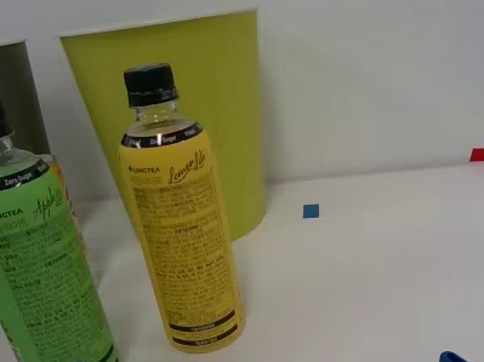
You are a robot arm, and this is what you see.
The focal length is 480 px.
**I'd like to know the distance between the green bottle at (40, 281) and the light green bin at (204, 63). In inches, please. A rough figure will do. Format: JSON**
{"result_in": 10}

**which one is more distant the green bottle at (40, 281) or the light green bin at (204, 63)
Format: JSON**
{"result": "light green bin"}

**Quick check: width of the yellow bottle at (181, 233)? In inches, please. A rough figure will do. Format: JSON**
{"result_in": 2}

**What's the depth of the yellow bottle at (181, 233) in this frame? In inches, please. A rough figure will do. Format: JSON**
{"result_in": 12}

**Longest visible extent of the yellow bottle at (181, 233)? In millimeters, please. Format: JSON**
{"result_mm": 206}

